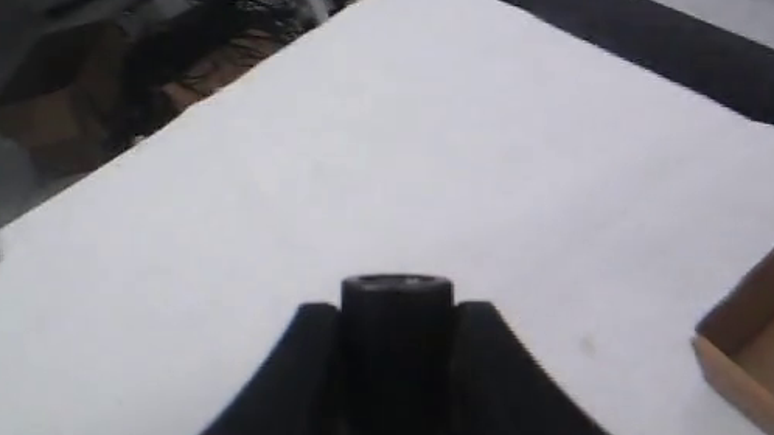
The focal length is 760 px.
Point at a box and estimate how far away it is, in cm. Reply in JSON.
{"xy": [59, 100], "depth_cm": 194.2}
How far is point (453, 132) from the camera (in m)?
0.66
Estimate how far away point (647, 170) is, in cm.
55.4
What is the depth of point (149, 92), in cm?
206.8
